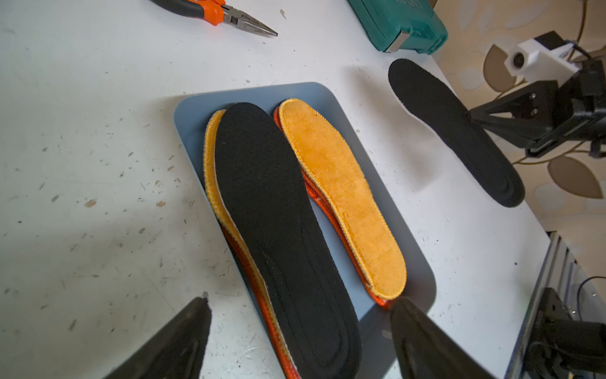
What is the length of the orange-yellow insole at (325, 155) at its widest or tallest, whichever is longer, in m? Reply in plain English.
I'd say 0.239m.
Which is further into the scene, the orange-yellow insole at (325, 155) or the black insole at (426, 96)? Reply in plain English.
The black insole lies farther out.
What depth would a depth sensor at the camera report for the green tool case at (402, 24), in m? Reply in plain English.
The depth is 0.415m.
